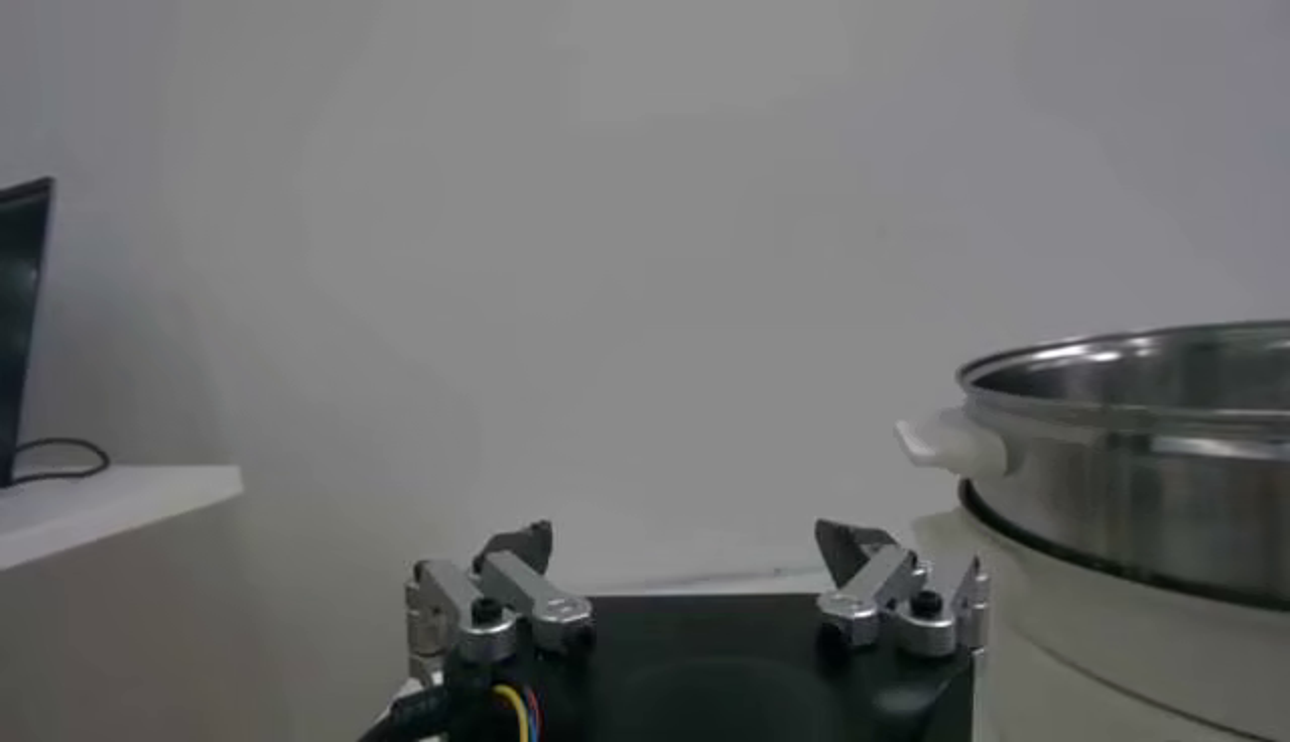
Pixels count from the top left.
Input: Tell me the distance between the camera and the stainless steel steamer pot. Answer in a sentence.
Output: The picture puts the stainless steel steamer pot at a depth of 25.2 cm.
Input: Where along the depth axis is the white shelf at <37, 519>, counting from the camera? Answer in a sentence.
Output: Looking through the camera, the white shelf at <37, 519> is about 35.7 cm away.
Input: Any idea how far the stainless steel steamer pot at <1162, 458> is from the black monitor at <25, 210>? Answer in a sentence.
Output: The stainless steel steamer pot at <1162, 458> and the black monitor at <25, 210> sit about 81.2 cm from each other.
